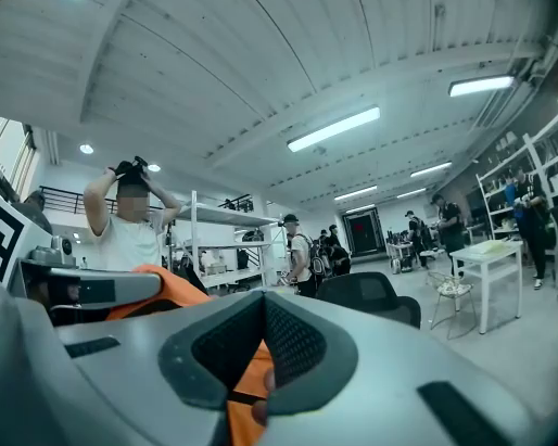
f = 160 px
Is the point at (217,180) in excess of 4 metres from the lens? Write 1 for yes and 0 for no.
0
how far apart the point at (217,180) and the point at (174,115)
1.57 metres.
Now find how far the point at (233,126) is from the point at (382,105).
2.21 metres.
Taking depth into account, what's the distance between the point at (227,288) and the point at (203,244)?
4.13 metres.
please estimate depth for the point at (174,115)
1.55 metres.
